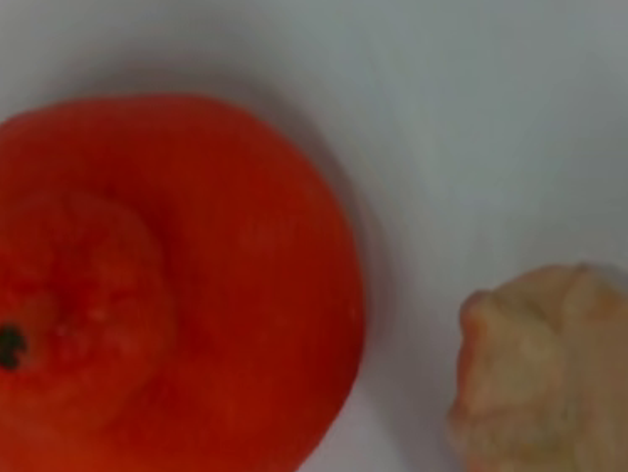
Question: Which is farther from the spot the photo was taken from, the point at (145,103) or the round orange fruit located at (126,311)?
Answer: point at (145,103)

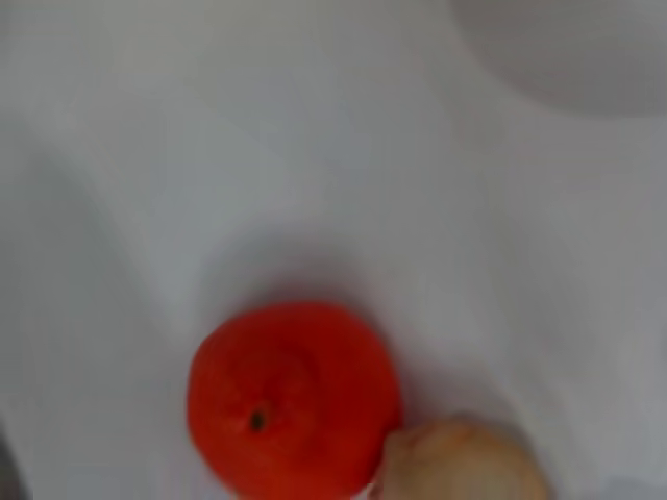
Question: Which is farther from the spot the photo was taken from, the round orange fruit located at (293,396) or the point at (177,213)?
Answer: point at (177,213)

